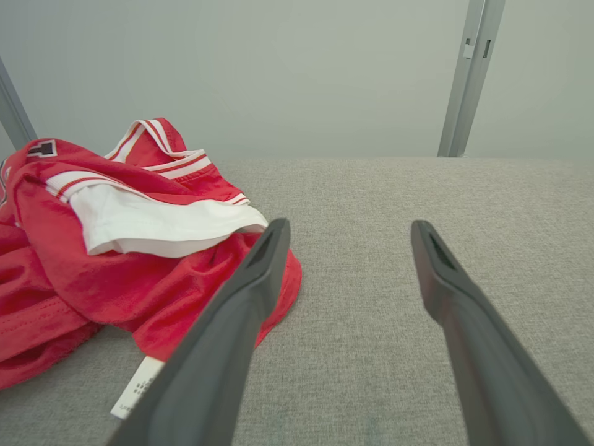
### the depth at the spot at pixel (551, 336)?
Around 17.9 cm.

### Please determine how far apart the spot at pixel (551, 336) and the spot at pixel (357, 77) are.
Around 59.4 cm.

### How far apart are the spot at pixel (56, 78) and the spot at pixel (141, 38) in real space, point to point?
Around 21.8 cm.

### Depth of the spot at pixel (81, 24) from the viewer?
Around 61.1 cm.

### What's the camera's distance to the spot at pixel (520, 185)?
Around 32.9 cm.

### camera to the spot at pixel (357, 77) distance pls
Around 62.7 cm.

